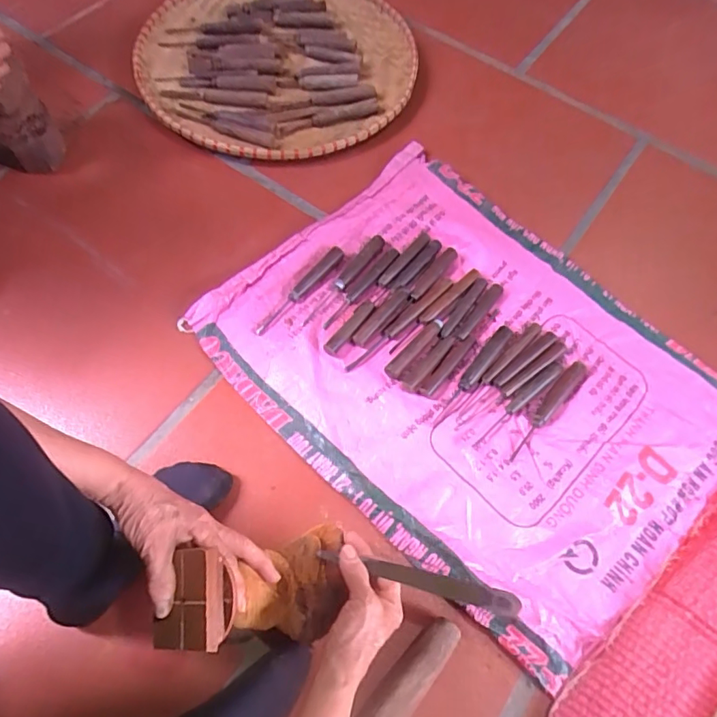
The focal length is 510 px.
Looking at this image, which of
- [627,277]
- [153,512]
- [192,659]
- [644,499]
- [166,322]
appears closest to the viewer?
[153,512]

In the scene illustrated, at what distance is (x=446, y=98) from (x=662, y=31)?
1.549 ft

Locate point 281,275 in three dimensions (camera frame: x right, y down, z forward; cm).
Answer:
(-11.1, -12.0, 73.8)

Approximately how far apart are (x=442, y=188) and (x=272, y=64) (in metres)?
0.37

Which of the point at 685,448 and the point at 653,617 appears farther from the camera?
the point at 685,448

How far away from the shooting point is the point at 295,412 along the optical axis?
0.66 metres

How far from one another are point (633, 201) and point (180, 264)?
700 millimetres

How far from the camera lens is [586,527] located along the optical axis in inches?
24.02

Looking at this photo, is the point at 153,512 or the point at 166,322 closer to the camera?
the point at 153,512

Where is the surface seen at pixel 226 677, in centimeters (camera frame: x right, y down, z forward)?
(-14.0, 33.7, 54.3)

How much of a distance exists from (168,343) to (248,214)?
0.743 ft

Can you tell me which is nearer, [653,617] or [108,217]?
[653,617]

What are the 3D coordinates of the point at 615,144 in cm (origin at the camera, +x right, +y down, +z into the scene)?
(44.9, -37.4, 89.7)

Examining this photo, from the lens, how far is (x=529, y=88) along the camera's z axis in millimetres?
879

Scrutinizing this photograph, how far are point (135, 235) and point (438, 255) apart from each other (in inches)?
17.54

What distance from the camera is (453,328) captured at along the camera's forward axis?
0.72 meters

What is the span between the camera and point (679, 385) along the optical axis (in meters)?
0.69

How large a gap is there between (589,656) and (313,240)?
2.045 feet

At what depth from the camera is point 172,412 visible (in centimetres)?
65.8

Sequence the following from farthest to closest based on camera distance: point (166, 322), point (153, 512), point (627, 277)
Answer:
point (627, 277) > point (166, 322) > point (153, 512)

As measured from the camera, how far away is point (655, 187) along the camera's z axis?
31.93 inches

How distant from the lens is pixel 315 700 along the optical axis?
414 mm

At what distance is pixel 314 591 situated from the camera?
522 millimetres
